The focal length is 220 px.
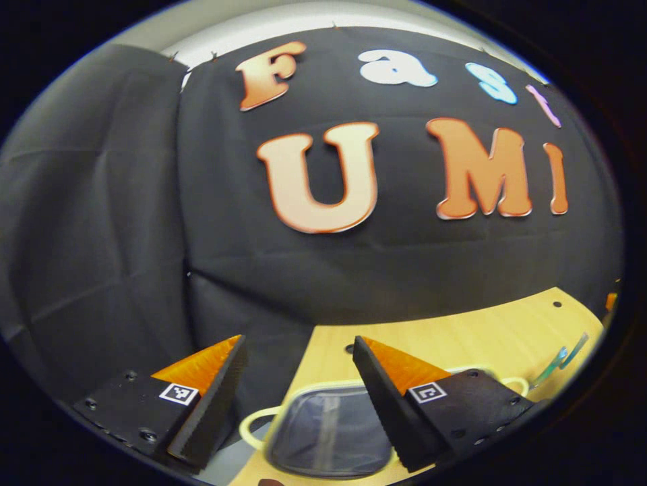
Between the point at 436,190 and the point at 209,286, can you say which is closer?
the point at 436,190

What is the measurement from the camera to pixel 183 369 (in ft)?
0.267

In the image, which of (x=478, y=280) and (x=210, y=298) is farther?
(x=210, y=298)

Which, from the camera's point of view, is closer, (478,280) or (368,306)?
(478,280)

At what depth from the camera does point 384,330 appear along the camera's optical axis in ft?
2.013

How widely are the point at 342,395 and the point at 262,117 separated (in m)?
0.812

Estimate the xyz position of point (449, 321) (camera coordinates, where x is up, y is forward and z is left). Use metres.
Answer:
(-0.259, 0.526, -0.386)

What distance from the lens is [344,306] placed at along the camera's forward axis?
0.643m

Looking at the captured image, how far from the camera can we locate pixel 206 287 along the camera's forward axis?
26.24 inches

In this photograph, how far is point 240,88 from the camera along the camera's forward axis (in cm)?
48.1

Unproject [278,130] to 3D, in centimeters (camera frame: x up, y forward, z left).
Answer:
(34.5, 50.0, 11.2)

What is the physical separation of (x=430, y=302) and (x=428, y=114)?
0.595 metres

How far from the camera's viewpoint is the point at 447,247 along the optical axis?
0.506 meters

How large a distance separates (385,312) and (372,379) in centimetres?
58.4

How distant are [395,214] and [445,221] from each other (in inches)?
5.32

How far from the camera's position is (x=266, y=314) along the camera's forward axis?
2.307 ft

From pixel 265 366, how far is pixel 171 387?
2.612 ft

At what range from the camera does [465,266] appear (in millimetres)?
489

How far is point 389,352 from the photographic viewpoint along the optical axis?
121 mm

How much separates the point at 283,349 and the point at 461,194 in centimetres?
81.0

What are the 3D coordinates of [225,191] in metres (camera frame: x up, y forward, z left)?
(0.176, 0.573, 0.286)
